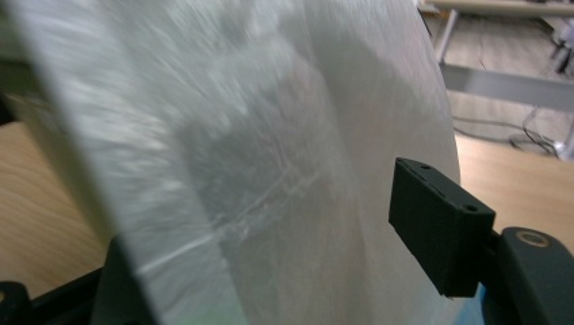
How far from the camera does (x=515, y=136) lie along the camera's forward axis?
1.789 meters

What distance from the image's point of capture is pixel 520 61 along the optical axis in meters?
3.182

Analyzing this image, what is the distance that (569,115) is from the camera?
200.4 centimetres

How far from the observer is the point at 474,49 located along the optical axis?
3.594 m

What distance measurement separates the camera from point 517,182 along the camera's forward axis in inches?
14.14

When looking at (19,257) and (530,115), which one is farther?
(530,115)

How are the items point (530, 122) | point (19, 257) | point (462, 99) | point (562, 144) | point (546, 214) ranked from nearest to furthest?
point (19, 257) → point (546, 214) → point (562, 144) → point (530, 122) → point (462, 99)

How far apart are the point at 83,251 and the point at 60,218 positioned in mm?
59

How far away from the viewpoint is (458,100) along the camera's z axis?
7.304 feet

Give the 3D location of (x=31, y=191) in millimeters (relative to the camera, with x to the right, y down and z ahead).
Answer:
(-280, 33, 321)

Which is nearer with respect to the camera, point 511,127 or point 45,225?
point 45,225

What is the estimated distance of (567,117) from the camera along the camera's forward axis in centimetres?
197.5

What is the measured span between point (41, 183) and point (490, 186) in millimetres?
524

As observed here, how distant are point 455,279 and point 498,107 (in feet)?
8.543

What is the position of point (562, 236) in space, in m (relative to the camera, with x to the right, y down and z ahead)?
(0.268, 0.072, 0.285)

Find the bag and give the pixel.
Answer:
(237, 136)

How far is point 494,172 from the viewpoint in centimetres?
37.4

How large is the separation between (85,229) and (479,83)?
6.212 ft
